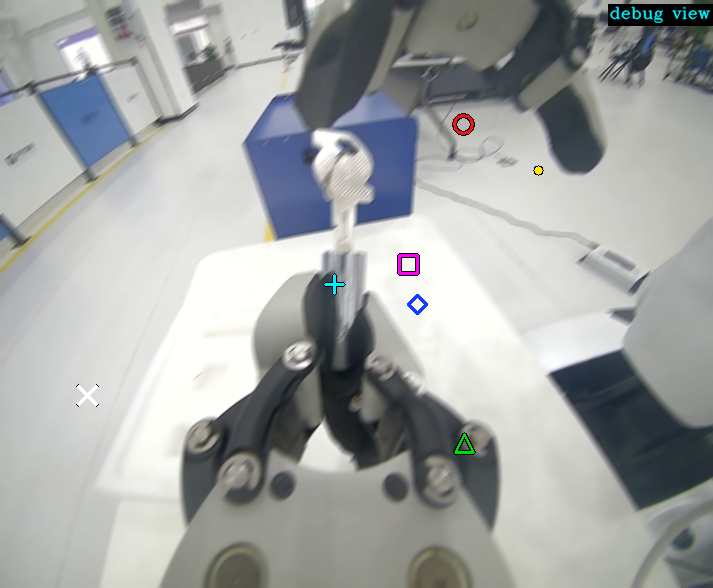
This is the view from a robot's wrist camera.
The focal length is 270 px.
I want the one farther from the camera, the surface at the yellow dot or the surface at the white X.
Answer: The surface at the yellow dot.
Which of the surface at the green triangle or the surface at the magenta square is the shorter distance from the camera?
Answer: The surface at the green triangle.
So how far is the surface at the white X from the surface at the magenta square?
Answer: About 1477 millimeters.
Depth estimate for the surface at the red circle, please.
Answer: About 2887 millimeters.
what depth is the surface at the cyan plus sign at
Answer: About 114 millimeters.
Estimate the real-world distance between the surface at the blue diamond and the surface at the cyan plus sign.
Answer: About 401 millimeters.
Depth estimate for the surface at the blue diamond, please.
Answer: About 489 millimeters.
